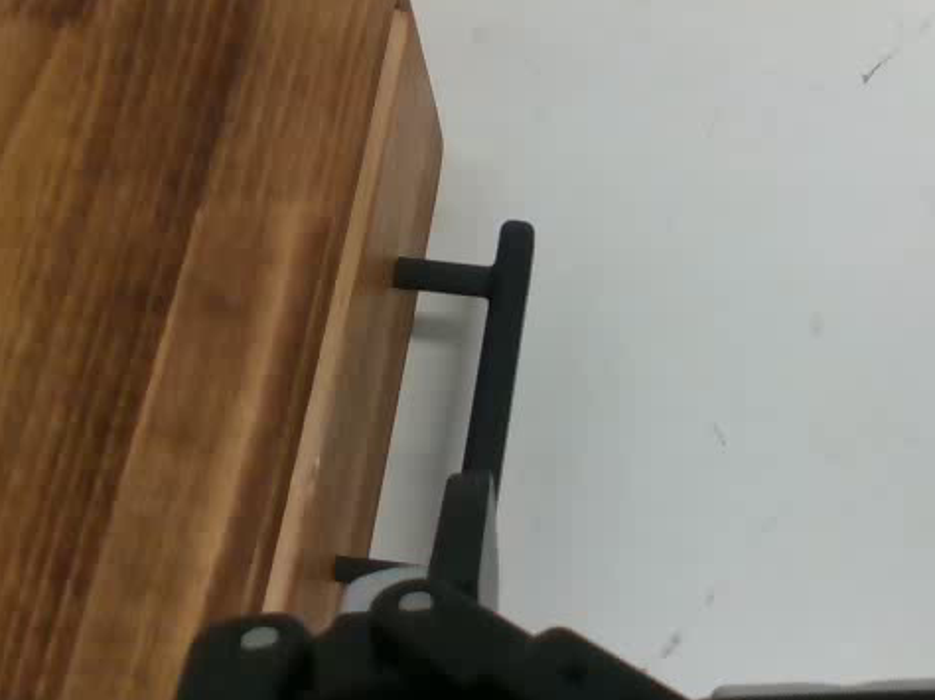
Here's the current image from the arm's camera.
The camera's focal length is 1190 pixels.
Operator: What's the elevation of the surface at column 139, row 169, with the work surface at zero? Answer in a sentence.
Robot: The surface at column 139, row 169 is 129 mm above the work surface.
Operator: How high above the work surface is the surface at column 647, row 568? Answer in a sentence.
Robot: Relative to the work surface, the height of the surface at column 647, row 568 is 0 mm.
